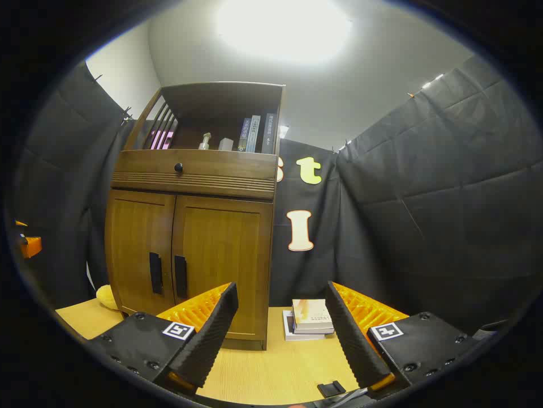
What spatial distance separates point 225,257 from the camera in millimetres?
465

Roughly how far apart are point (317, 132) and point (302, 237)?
3.845 feet

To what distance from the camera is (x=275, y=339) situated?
0.555m

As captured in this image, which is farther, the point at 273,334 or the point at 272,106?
the point at 272,106

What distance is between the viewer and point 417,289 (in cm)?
49.7

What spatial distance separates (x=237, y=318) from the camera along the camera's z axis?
0.440m

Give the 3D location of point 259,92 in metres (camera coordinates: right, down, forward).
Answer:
(-0.060, -0.559, 0.663)

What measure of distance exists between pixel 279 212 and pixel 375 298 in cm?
90.6

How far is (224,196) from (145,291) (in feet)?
1.433

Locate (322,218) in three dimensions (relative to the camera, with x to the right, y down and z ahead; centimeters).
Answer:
(37.4, 12.1, 130.6)

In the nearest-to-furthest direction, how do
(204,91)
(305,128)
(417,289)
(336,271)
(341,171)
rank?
(417,289), (204,91), (336,271), (341,171), (305,128)

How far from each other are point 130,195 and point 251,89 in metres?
0.669

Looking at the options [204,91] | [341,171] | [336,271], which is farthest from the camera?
[341,171]

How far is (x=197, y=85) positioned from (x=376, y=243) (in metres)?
1.259

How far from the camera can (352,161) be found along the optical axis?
3.963 feet

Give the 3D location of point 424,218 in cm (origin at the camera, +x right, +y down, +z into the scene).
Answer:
(61.4, 6.2, 54.2)

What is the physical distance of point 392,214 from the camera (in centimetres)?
73.2

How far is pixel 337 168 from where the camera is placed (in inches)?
57.06

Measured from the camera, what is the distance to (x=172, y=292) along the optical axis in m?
0.422

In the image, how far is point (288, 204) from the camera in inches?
52.12

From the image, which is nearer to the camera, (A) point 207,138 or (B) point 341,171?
(A) point 207,138

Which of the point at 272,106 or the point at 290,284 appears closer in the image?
the point at 272,106

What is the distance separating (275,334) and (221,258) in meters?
0.516
